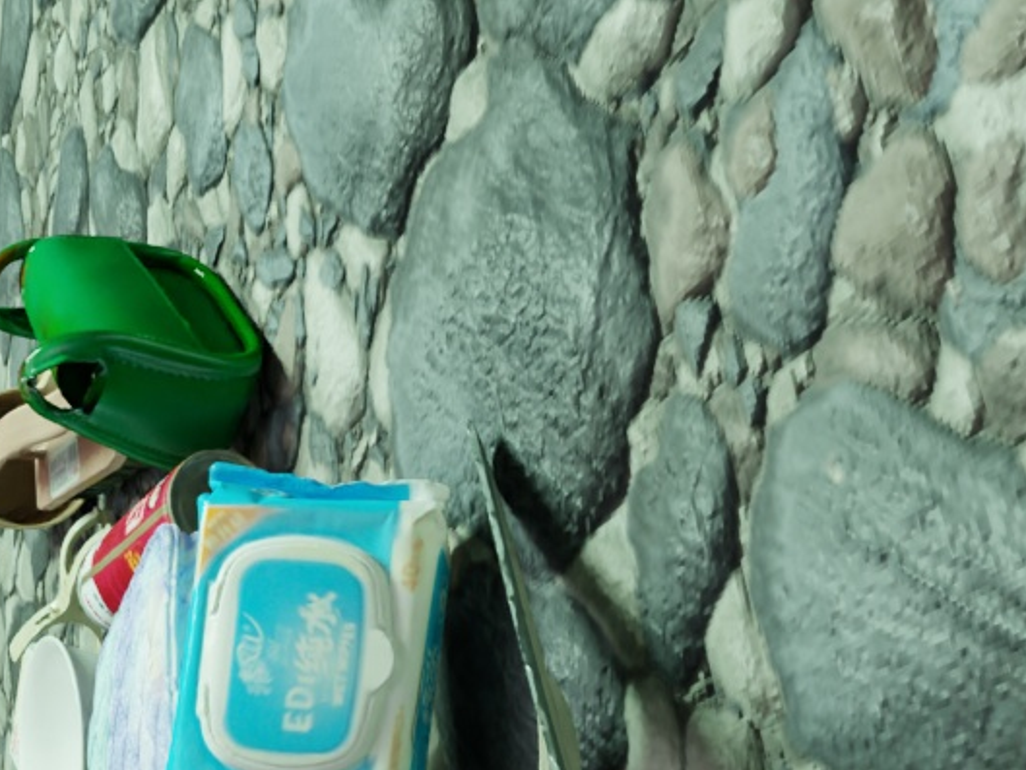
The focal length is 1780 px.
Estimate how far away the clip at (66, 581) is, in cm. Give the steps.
Edge pixels: (96, 508), (16, 662)
Actual size ≈ 9.9 cm
Size in pixels = √((96 − 16)² + (662 − 508)²) = 174 px
Distance from the camera = focal length × actual size / size in pixels = 1780 × 9.9 / 174 = 101.3 cm
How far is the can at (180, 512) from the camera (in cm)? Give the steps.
Edge pixels: (230, 451), (87, 614)
Actual size ≈ 10.2 cm
Size in pixels = √((230 − 87)² + (614 − 451)²) = 217 px
Distance from the camera = focal length × actual size / size in pixels = 1780 × 10.2 / 217 = 83.7 cm
